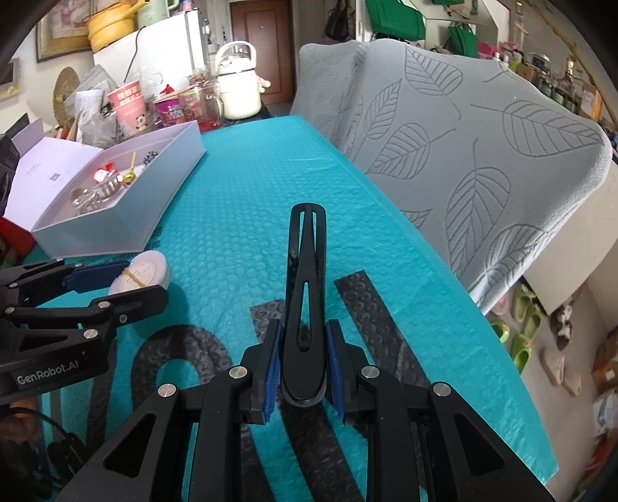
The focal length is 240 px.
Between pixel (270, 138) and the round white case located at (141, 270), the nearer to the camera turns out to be the round white case located at (141, 270).
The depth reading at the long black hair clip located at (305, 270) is 130 mm.
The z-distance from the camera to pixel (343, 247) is 187 mm.
